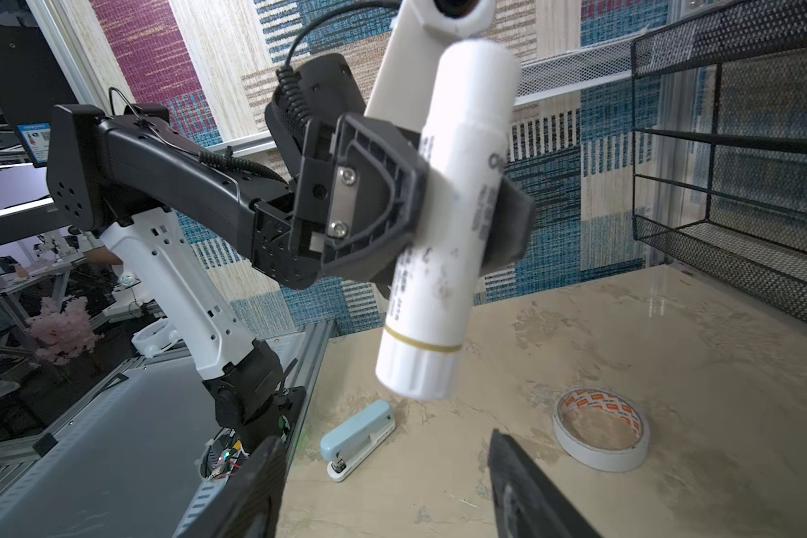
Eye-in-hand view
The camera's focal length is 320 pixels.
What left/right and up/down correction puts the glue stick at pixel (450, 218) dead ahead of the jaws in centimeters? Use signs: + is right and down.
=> 1.7, -6.3
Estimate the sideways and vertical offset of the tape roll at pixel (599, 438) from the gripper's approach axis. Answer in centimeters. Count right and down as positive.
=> 24.2, 22.6
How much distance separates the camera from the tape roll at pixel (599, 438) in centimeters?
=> 35.7
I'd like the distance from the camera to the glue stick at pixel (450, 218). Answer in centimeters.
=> 8.3
